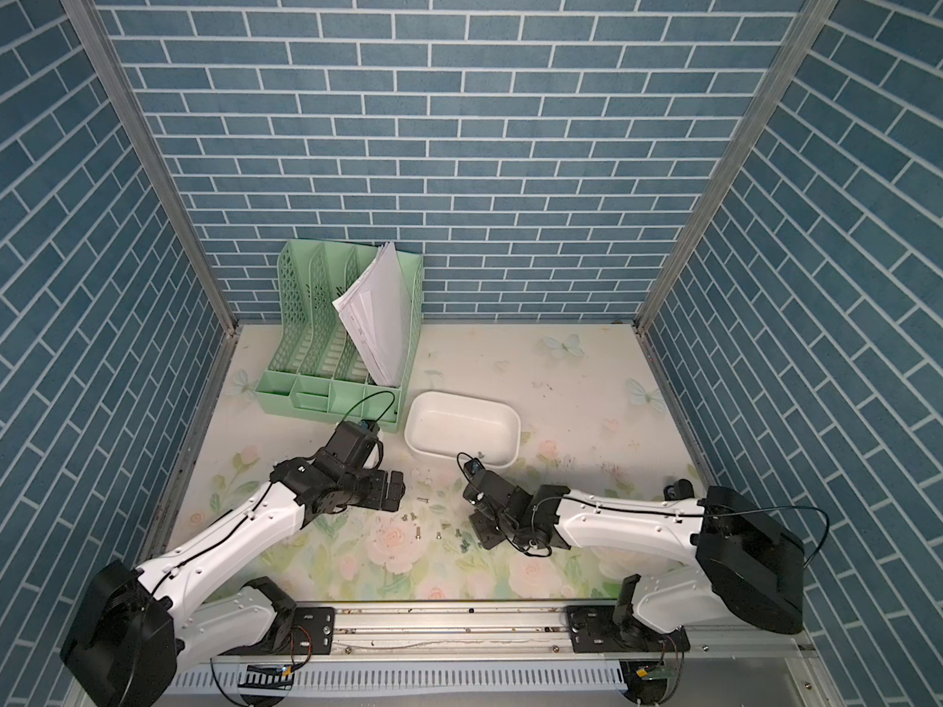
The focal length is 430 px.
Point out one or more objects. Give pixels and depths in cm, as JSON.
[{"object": "white paper stack", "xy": [374, 310], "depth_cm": 92.3}, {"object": "aluminium base rail", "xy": [515, 654], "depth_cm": 73.4}]
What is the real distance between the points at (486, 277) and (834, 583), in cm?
88.6
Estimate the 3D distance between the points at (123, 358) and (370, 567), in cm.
61.3
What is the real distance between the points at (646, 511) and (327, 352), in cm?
84.8
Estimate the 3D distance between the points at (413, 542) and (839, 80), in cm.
105.9
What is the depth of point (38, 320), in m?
0.637
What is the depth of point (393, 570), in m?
0.816
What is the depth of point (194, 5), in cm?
71.6
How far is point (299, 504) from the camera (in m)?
0.543
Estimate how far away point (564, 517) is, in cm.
58.5
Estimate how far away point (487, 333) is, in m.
1.216
